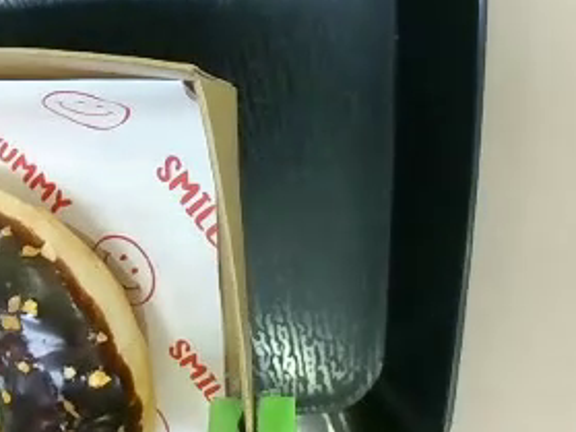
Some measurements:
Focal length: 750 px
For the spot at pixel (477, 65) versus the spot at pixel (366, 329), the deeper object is the spot at pixel (366, 329).
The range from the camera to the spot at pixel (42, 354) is 142 millimetres.
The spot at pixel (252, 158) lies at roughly 229 millimetres from the camera.
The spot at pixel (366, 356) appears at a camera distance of 261 millimetres.
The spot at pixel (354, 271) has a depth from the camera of 248 millimetres.
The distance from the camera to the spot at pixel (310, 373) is 261 millimetres.
